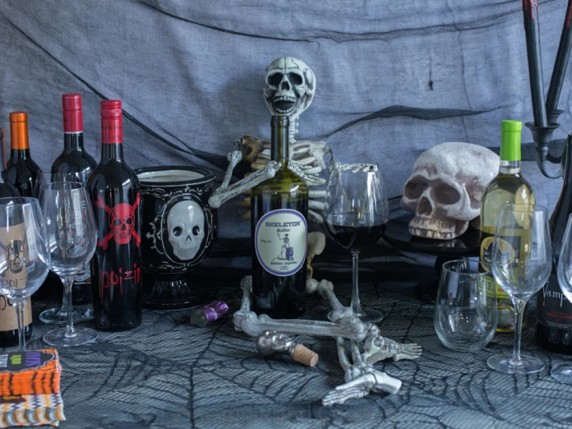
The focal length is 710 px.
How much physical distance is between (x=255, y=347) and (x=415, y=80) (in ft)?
2.10

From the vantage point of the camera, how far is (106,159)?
1.05 m

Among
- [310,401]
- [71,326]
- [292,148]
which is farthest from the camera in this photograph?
[292,148]

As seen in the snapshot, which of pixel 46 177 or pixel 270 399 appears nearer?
pixel 270 399

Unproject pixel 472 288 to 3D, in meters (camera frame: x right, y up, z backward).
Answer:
(0.26, -0.10, -0.97)

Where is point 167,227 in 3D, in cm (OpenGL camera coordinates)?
(-20, -2, -116)

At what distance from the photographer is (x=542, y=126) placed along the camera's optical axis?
1.21 meters

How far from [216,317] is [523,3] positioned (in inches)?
28.3

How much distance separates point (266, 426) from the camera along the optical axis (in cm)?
81

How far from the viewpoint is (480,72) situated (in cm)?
137

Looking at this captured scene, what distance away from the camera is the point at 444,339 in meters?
1.01

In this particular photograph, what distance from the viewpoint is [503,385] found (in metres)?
0.90

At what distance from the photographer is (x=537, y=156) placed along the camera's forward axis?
1248mm

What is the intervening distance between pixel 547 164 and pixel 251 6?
64cm

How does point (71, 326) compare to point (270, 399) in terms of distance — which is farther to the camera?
point (71, 326)

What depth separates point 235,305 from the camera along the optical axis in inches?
48.4

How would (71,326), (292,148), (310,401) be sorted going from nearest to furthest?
(310,401) < (71,326) < (292,148)

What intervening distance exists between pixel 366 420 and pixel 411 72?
771 mm

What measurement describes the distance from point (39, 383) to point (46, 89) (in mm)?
693

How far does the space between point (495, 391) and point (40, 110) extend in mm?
964

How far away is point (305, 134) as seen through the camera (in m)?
1.39

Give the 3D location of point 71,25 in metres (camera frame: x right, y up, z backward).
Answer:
(-0.40, 0.35, -1.32)

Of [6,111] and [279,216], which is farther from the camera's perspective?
[6,111]
